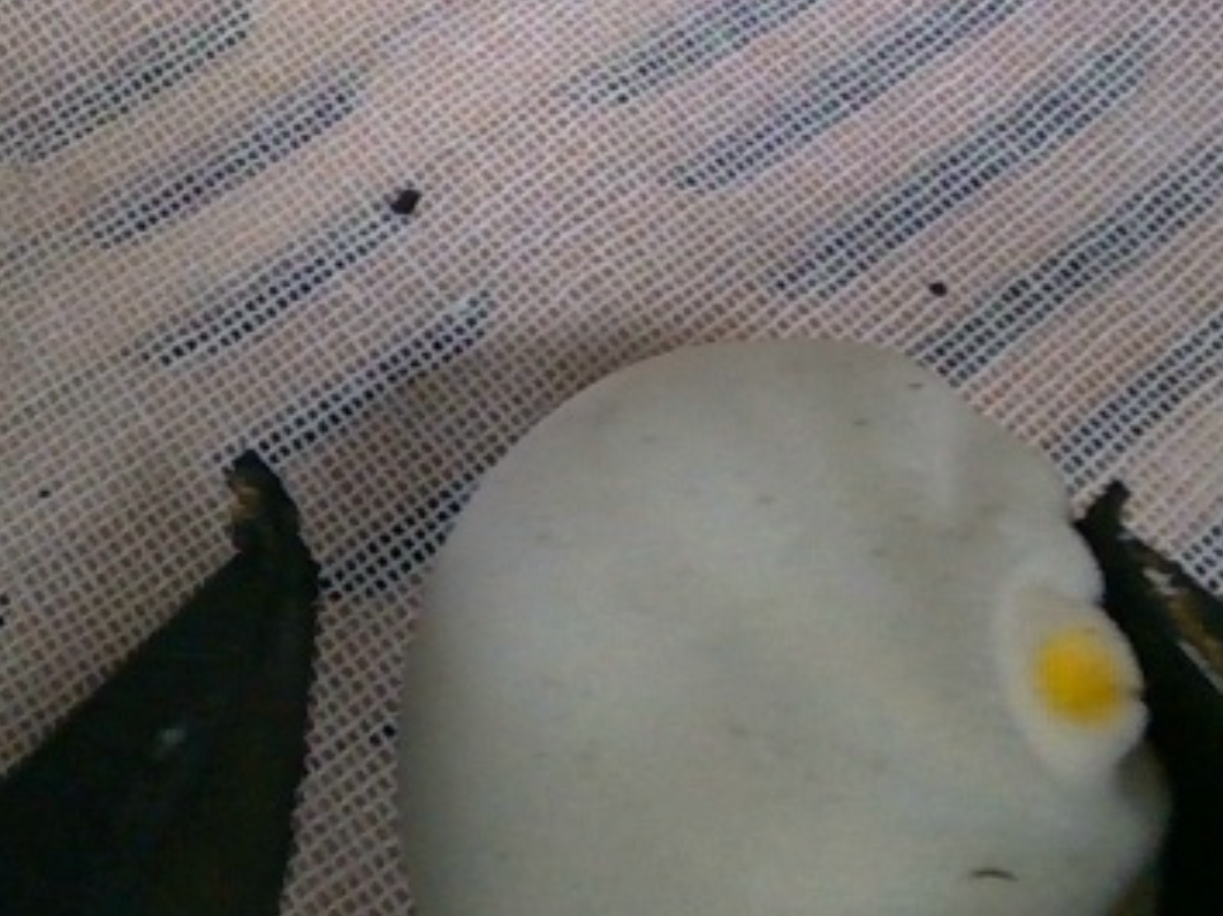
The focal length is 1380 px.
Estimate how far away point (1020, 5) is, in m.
0.139
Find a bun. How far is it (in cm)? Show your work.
Location: (779, 741)
Edge pixels: (402, 713), (1145, 713)
Size in pixels = 1145 − 402 = 743 px
Physical size ≈ 4.3 cm
Depth = focal length × physical size ÷ size in pixels = 1380 × 4.3 ÷ 743 = 8.0 cm
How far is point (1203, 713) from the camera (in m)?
0.076
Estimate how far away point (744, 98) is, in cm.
13.7
